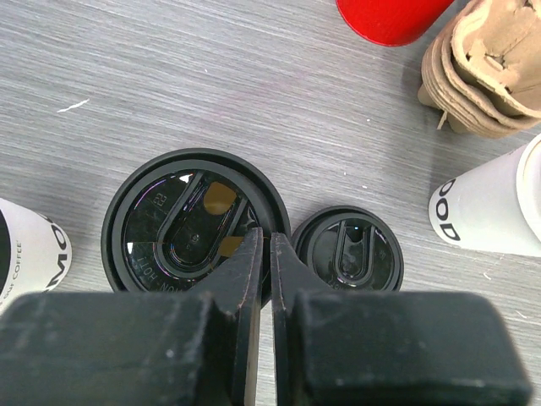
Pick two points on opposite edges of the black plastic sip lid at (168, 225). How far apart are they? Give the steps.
Physical size ≈ 8.0 cm
Edges: (103, 261), (263, 174)
Apparent size = sqrt((263 - 103)^2 + (261 - 174)^2) = 182 px
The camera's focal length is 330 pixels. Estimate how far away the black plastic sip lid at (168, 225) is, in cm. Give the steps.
Depth = focal length * physical size / apparent size = 330 * 8.0 / 182 = 14.5 cm
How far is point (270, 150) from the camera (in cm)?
29.0
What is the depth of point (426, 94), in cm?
30.7
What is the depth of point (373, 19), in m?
0.300
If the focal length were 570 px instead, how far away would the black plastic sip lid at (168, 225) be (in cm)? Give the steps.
Depth = focal length * physical size / apparent size = 570 * 8.0 / 182 = 25.1 cm
